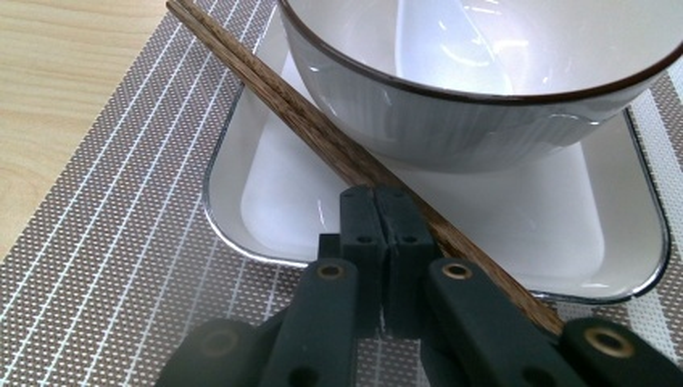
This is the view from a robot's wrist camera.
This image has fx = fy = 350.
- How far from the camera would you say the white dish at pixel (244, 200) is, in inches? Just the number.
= 5.3
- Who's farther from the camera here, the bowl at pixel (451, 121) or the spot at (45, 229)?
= spot at (45, 229)
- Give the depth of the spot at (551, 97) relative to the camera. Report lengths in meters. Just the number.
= 0.072
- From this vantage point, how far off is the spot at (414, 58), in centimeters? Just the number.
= 12.8
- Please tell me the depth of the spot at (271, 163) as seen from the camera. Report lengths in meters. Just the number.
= 0.143
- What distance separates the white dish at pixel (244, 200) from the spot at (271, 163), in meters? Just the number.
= 0.019
